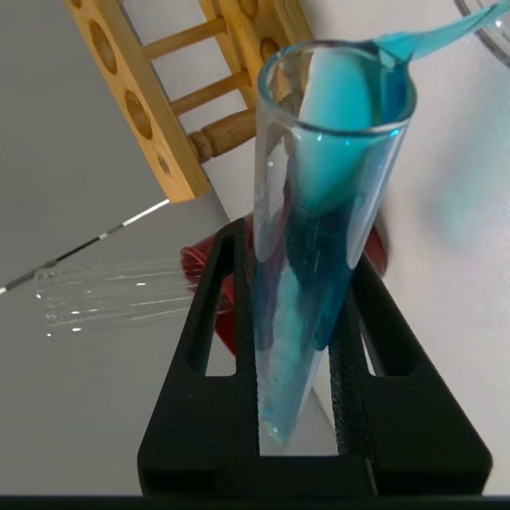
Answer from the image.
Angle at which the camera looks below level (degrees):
20
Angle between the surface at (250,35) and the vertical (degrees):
84
